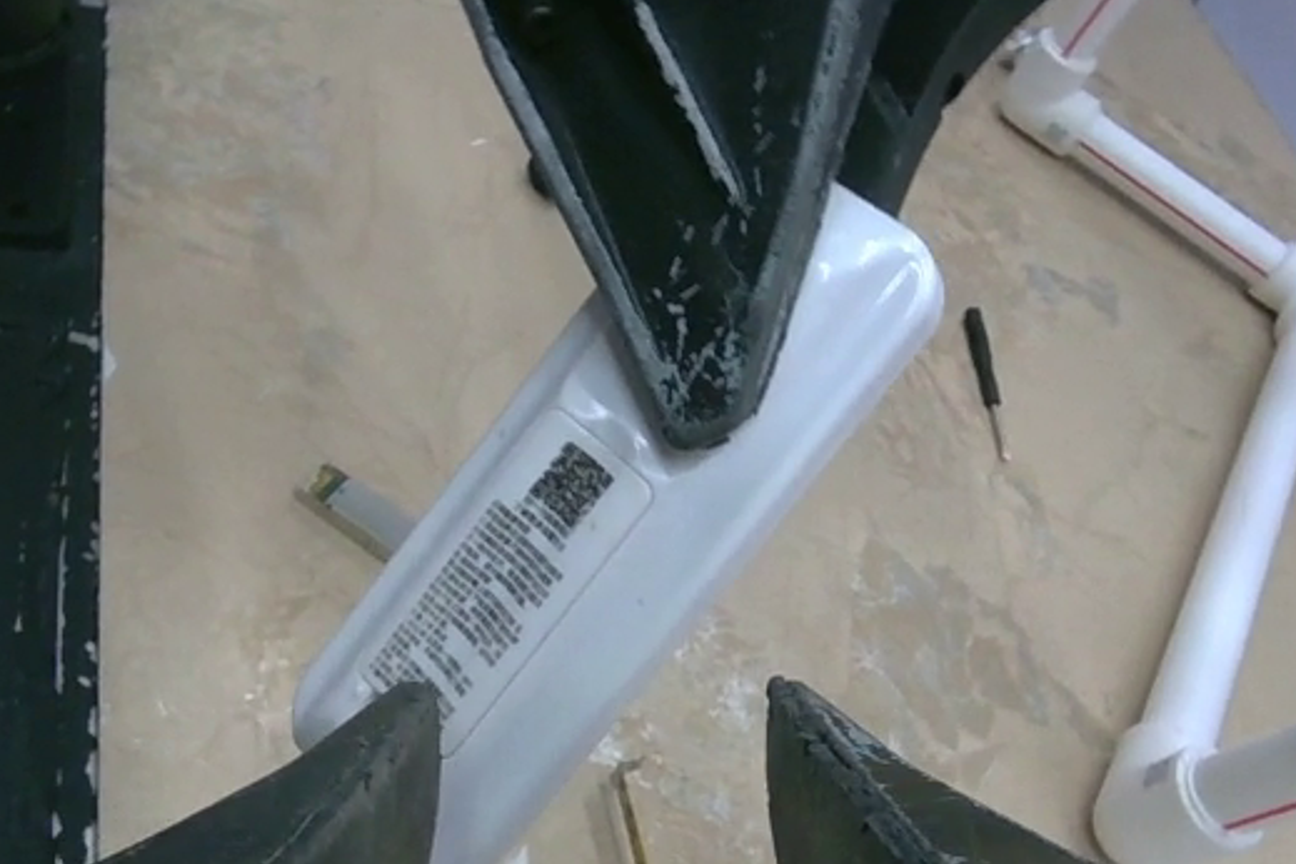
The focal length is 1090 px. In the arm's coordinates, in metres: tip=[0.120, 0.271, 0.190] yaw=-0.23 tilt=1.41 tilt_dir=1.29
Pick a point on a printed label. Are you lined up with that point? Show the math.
Printed label: pixel (560, 513)
Where the gripper would land, going straight down: (543, 781)
Offset right in the image ≈ -0.004 m
Offset up in the image ≈ 0.035 m
Image right, in the arm's axes = (cos(yaw), sin(yaw)) = (cos(-0.23), sin(-0.23)) = (0.974, -0.228)
Image up, in the arm's axes = (-sin(yaw), cos(yaw)) = (0.228, 0.974)
Move = offset right × image right + offset up × image up = -0.004 × (0.974, -0.228) + 0.035 × (0.228, 0.974) = (0.004, 0.035) m
Target = tip + move = (0.120, 0.271) + (0.004, 0.035) = (0.124, 0.306) m
Distance to move = √(0.004² + 0.035²) = 0.035 m
Lined up (within 0.02 m)? 0.035 ≥ 0.02, so no
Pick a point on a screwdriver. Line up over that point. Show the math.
Screwdriver: pixel (972, 318)
Where the gripper would land, going straight down: (543, 781)
Offset right in the image ≈ 0.225 m
Offset up in the image ≈ 0.288 m
Image right, in the arm's axes = (cos(yaw), sin(yaw)) = (cos(-0.23), sin(-0.23)) = (0.974, -0.228)
Image up, in the arm's axes = (-sin(yaw), cos(yaw)) = (0.228, 0.974)
Move = offset right × image right + offset up × image up = 0.225 × (0.974, -0.228) + 0.288 × (0.228, 0.974) = (0.285, 0.229) m
Target = tip + move = (0.120, 0.271) + (0.285, 0.229) = (0.405, 0.500) m
Distance to move = √(0.285² + 0.229²) = 0.366 m
Lined up already (within 0.02 m)? 0.366 ≥ 0.02, so no
